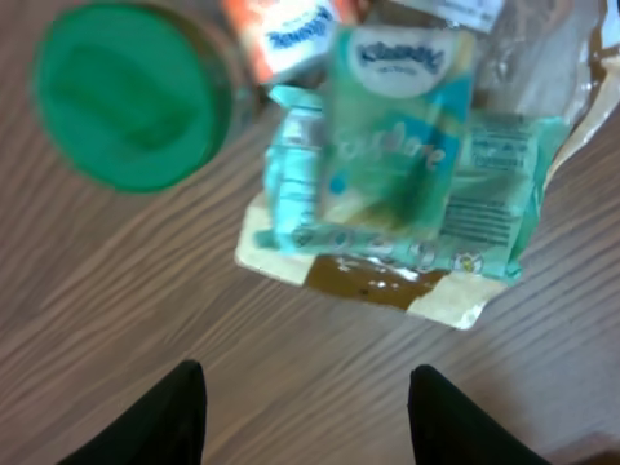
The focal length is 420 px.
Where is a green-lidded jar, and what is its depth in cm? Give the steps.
Position in the image: (131, 96)
Opposite edges: (31, 87), (232, 107)
Span in pixels = sqrt((232 - 31)**2 + (107 - 87)**2) = 202 px
Actual span ~ 6.9 cm
Distance = focal length * actual span / span in pixels = 420 * 6.9 / 202 = 14.3 cm
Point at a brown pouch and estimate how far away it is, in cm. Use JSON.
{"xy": [359, 279], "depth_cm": 25.1}
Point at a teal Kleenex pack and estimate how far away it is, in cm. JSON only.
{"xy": [393, 129], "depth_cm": 15.0}
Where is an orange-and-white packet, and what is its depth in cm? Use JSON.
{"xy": [289, 26], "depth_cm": 17.8}
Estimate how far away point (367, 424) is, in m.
0.314
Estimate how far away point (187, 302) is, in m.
0.282
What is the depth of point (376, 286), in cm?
25.3
